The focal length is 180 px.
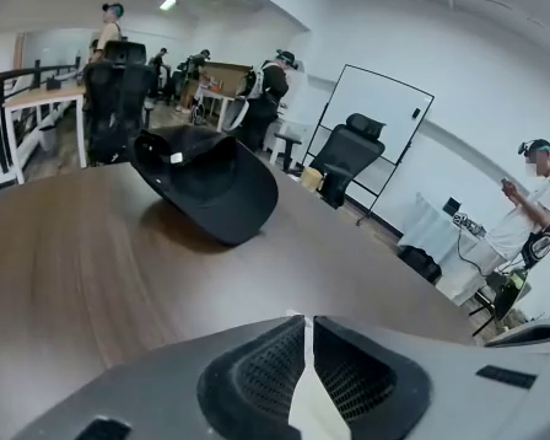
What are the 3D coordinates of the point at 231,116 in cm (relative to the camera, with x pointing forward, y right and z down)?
(213.7, -56.6, -126.8)

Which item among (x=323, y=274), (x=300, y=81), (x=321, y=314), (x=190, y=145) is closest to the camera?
(x=321, y=314)

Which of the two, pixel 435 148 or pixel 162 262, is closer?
pixel 162 262

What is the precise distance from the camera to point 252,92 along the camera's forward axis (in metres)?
1.92

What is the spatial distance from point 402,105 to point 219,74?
429.5cm

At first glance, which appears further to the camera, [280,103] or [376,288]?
[280,103]

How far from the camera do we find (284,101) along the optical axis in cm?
276.3

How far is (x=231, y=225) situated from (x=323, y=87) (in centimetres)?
294.7

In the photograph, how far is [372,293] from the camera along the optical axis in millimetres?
280

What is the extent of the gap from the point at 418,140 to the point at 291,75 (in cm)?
217.2

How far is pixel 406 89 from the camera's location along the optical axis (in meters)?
1.46

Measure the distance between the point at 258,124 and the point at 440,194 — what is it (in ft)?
7.85

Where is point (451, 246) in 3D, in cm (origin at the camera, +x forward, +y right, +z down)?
(101.2, 132.5, 19.9)

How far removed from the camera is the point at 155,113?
336.7cm

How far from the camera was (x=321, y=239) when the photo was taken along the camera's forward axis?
0.37 m

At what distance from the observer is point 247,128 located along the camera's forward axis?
226.8 centimetres

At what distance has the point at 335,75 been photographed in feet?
7.00

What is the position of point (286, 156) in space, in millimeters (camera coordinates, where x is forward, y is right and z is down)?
(1455, 85, -512)

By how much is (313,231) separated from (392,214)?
2.28 metres

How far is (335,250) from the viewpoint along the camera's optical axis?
0.35 metres

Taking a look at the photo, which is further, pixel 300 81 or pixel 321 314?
pixel 300 81

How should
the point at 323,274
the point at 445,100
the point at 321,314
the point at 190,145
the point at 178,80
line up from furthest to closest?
1. the point at 178,80
2. the point at 445,100
3. the point at 190,145
4. the point at 323,274
5. the point at 321,314

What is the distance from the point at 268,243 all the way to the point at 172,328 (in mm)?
190
